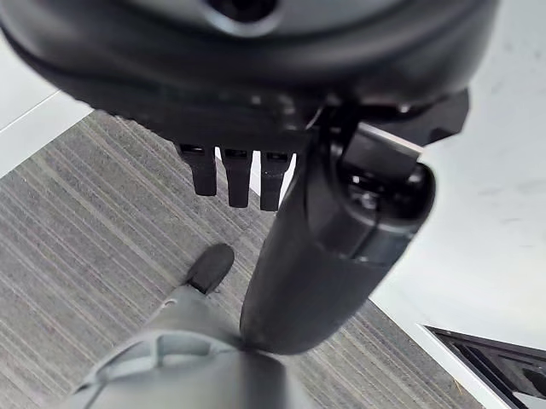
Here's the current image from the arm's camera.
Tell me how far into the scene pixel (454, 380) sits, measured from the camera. 0.645 m
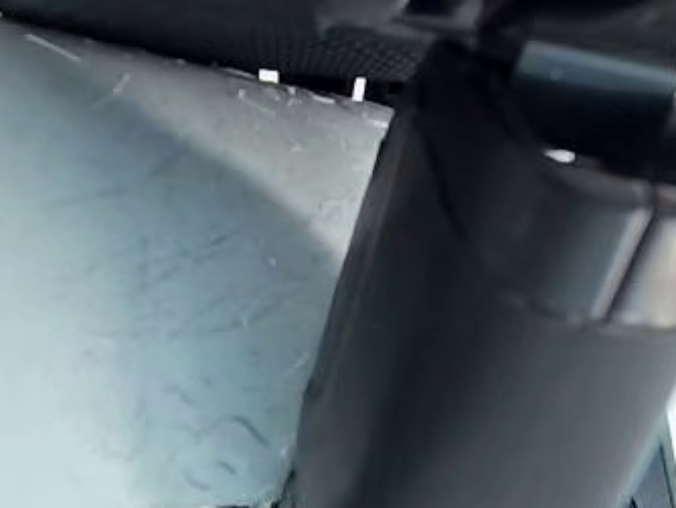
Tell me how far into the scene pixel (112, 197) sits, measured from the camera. 0.079 m
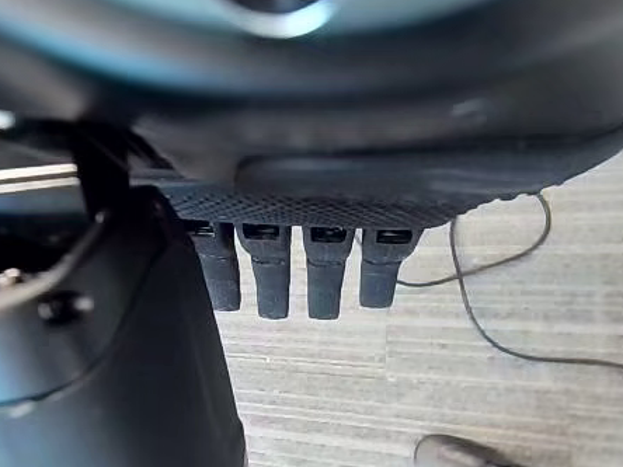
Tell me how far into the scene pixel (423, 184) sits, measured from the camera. 0.068 m
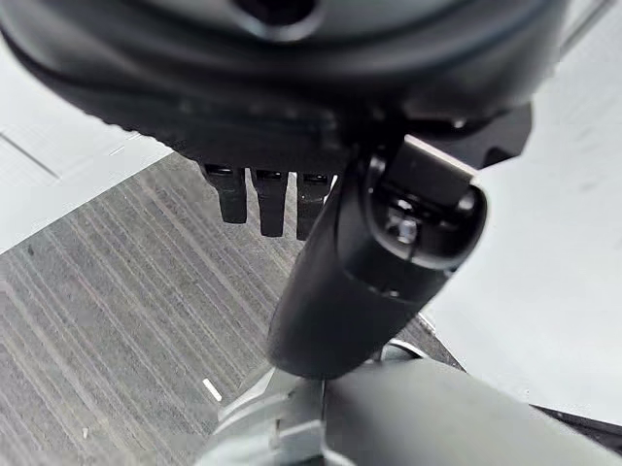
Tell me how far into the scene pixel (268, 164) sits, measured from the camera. 0.077 m
